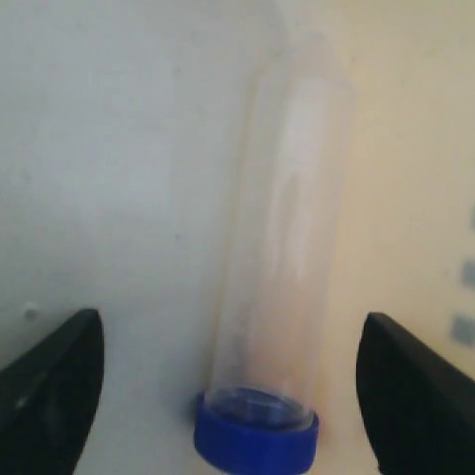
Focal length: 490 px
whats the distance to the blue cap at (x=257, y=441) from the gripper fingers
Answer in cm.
It's 2.2 cm.
